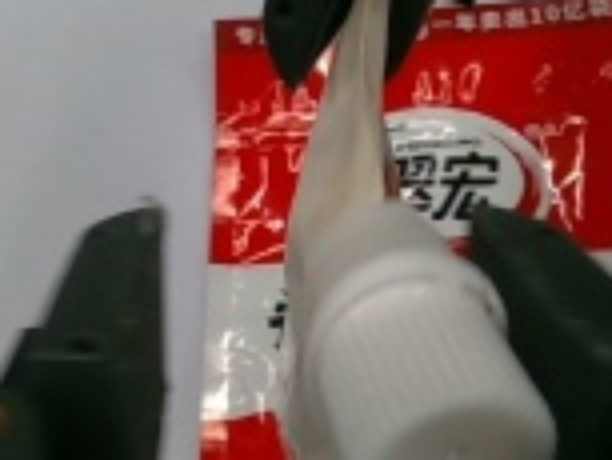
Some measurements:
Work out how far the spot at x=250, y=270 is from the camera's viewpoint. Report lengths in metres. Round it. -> ~0.31 metres
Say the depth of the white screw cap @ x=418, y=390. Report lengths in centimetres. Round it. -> ~7 centimetres
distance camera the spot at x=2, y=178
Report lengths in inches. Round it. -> ~13 inches
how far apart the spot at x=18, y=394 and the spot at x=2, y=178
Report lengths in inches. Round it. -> ~11 inches
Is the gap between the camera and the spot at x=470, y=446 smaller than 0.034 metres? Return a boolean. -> false
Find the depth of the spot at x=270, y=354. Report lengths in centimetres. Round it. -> ~29 centimetres
